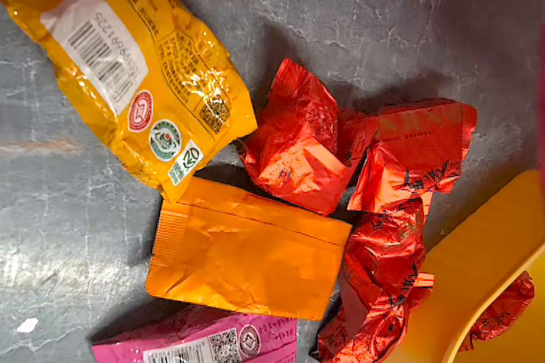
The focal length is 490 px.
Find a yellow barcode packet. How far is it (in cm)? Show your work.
Position in the image: (149, 80)
Edge pixels: (69, 99), (190, 14)
Size in pixels = sqrt((190 - 69)^2 + (99 - 14)^2) = 148 px
Actual size: about 5.4 cm
Distance from the camera = focal length * actual size / size in pixels = 490 * 5.4 / 148 = 17.9 cm
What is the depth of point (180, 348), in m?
0.231
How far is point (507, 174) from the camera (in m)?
0.427
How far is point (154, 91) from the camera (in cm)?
18.4
